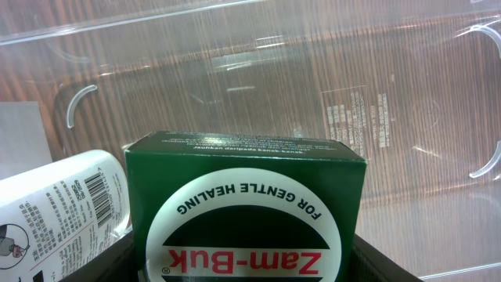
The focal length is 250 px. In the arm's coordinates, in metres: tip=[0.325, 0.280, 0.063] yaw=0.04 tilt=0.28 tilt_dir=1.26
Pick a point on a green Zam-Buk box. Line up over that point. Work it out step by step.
Green Zam-Buk box: pixel (246, 200)
Spot straight below the gripper: (247, 233)
Offset right in the image: about -0.002 m
Offset up in the image: about 0.023 m
Image right, in the arm's axes = (cos(yaw), sin(yaw)) = (cos(0.04), sin(0.04)) = (0.999, 0.040)
Image up, in the arm's axes = (-sin(yaw), cos(yaw)) = (-0.040, 0.999)
Move = offset right * image right + offset up * image up = -0.002 * (0.999, 0.040) + 0.023 * (-0.040, 0.999) = (-0.003, 0.023) m
Target = tip + move = (0.325, 0.280) + (-0.003, 0.023) = (0.322, 0.303) m
Distance to move = sqrt((-0.003)^2 + 0.023^2) = 0.023 m
Lined up before the move (within 0.02 m)? 0.023 >= 0.02, so no
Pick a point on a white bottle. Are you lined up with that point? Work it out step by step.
White bottle: pixel (65, 208)
Spot straight below the gripper: (247, 233)
Offset right in the image: about -0.077 m
Offset up in the image: about 0.002 m
Image right, in the arm's axes = (cos(yaw), sin(yaw)) = (cos(0.04), sin(0.04)) = (0.999, 0.040)
Image up, in the arm's axes = (-sin(yaw), cos(yaw)) = (-0.040, 0.999)
Move = offset right * image right + offset up * image up = -0.077 * (0.999, 0.040) + 0.002 * (-0.040, 0.999) = (-0.077, -0.001) m
Target = tip + move = (0.325, 0.280) + (-0.077, -0.001) = (0.248, 0.279) m
Distance to move = sqrt((-0.077)^2 + (-0.001)^2) = 0.077 m
Lined up (within 0.02 m)? 0.077 >= 0.02, so no
